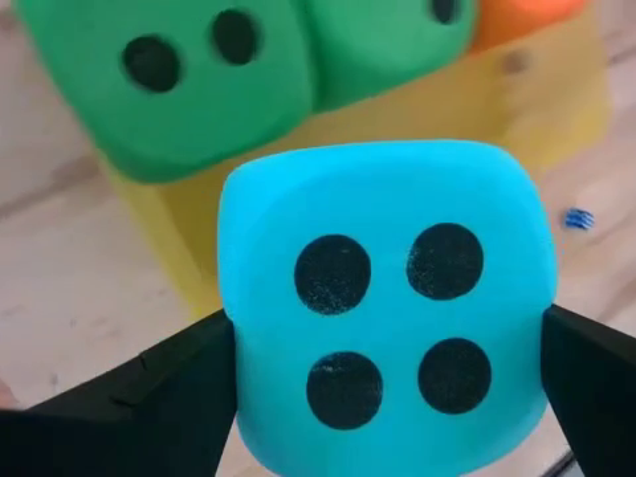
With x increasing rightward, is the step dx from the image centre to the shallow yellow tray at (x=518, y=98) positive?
Yes.
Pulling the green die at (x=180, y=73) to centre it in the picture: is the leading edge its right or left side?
Right.
